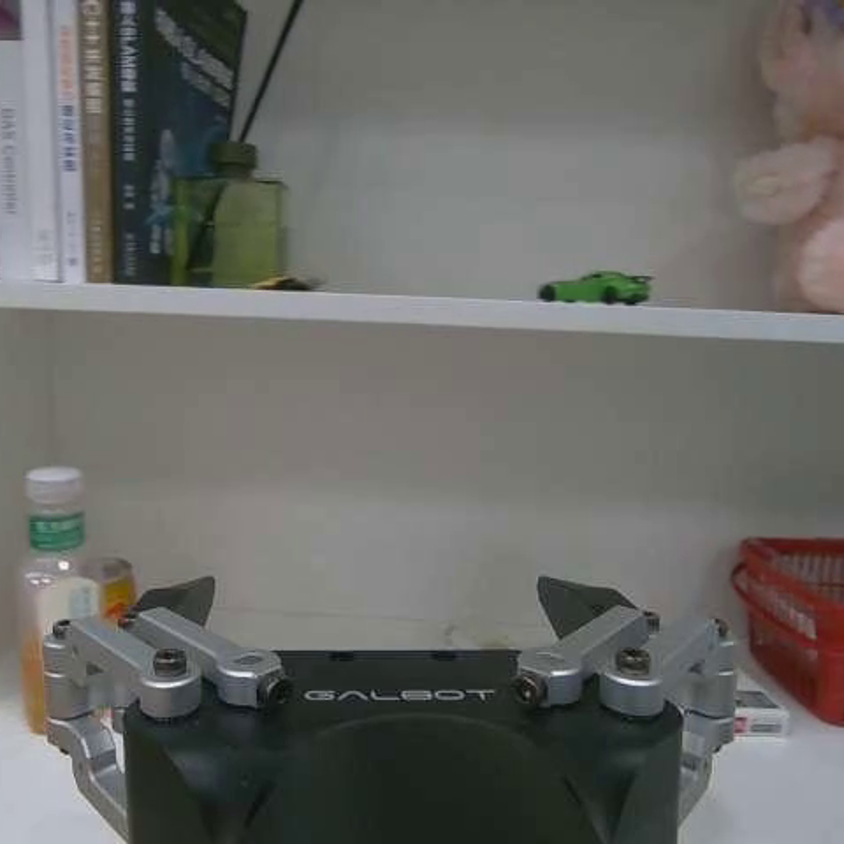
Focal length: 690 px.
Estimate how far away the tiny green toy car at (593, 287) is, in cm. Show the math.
Real size ~ 7.7 cm
Edge pixels: (542, 287), (649, 287)
Apparent size = 649 - 542 = 107 px
Distance from the camera = focal length * real size / apparent size = 690 * 7.7 / 107 = 49.7 cm
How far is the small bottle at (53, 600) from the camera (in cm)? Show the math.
Real size ~ 5.7 cm
Edge pixels: (20, 600), (99, 600)
Apparent size = 99 - 20 = 79 px
Distance from the camera = focal length * real size / apparent size = 690 * 5.7 / 79 = 49.8 cm
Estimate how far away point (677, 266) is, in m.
0.677
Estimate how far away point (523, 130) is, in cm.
65.9
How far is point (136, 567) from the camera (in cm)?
75.9
